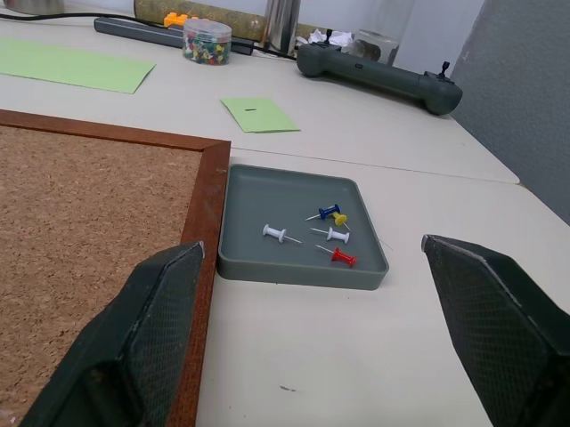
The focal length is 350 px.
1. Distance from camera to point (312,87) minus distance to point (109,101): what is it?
16.7 centimeters behind.
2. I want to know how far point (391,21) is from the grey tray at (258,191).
Close to 52.5 centimeters.
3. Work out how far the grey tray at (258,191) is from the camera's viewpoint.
24.0 centimeters, roughly.
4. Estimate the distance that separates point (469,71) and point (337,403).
It's about 75.8 centimeters.
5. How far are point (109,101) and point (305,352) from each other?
Close to 27.8 centimeters.
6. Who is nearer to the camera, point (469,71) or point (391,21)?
Should be point (391,21).
